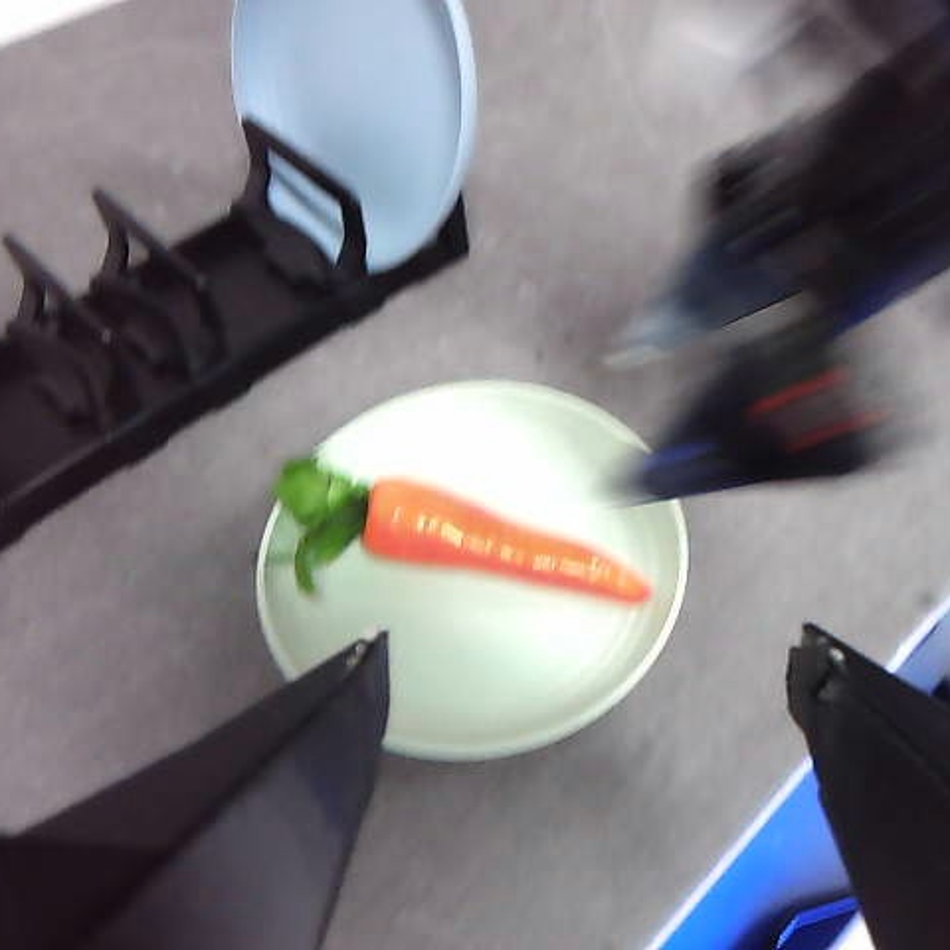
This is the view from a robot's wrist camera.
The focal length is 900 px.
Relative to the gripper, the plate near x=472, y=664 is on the left.
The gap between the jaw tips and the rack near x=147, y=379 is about 43.2 centimeters.
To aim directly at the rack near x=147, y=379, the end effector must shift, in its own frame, down.
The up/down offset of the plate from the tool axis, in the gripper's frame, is 15.5 centimeters down.
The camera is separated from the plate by 41.5 centimeters.
